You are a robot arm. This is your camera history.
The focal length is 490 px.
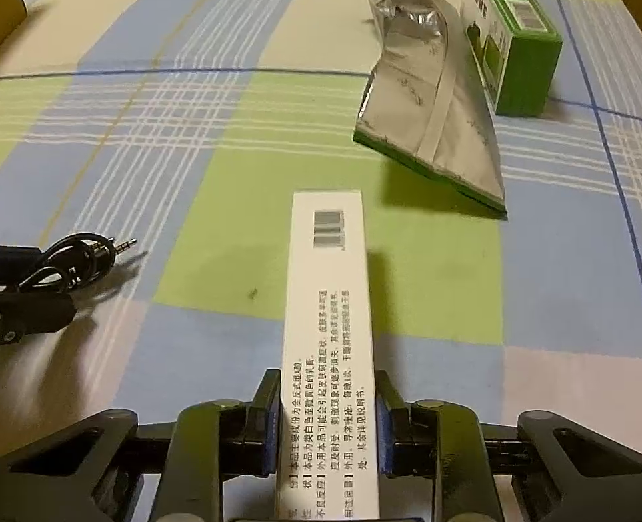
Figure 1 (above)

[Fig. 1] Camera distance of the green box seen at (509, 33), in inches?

9.0 inches.

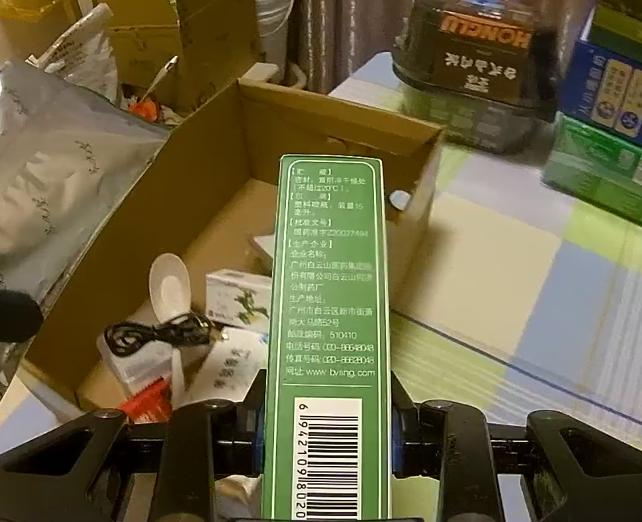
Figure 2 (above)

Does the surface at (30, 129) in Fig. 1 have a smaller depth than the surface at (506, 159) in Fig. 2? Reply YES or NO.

YES.

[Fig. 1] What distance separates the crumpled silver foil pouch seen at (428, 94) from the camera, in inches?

8.6 inches.

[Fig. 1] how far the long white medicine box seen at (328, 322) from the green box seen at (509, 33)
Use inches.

7.5 inches.

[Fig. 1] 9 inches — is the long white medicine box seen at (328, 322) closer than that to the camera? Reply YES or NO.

YES.

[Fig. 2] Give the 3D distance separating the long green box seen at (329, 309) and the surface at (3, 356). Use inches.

5.4 inches.

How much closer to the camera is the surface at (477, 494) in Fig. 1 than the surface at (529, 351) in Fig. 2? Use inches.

13.5 inches.

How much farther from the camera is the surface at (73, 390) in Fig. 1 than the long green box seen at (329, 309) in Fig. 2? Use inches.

2.8 inches.

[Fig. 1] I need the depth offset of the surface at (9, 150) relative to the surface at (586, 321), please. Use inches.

3.2 inches.

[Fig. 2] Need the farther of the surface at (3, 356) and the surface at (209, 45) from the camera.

The surface at (209, 45).

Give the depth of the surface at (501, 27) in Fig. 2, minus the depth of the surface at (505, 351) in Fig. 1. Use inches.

10.9 inches.

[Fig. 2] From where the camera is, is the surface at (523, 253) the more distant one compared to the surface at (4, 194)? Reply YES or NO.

YES.

